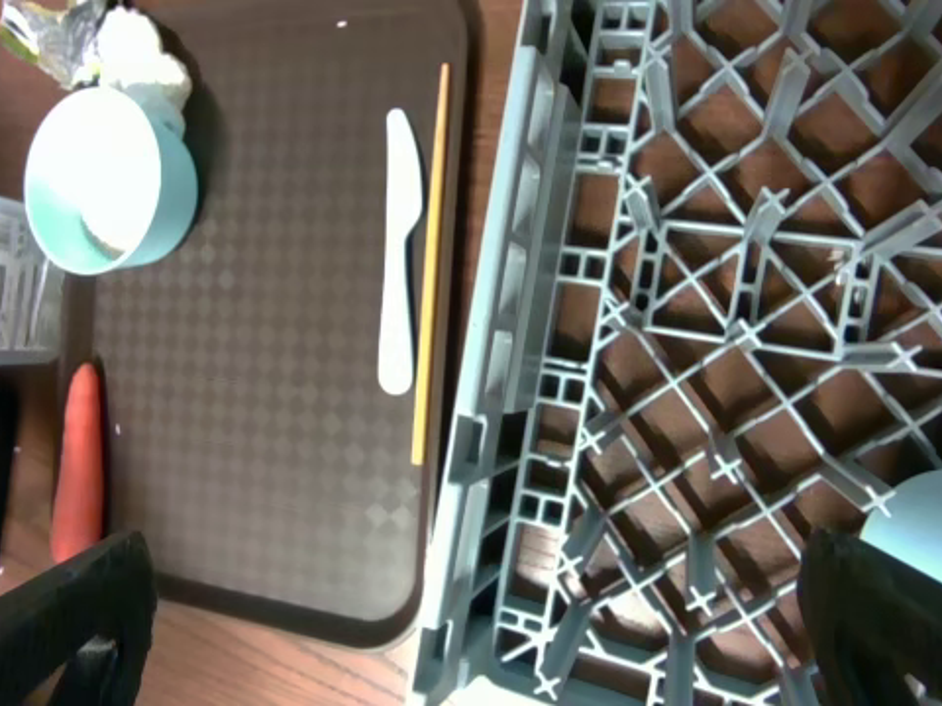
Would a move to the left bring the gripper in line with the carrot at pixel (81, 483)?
Yes.
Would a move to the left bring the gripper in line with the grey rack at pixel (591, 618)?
No.
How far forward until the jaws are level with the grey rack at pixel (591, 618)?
About 18.4 cm.
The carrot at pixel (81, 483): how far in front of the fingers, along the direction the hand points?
About 28.9 cm.
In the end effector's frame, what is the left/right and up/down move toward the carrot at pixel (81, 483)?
Left 28.2 cm / down 19.7 cm.
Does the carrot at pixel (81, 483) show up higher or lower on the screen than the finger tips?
Higher.
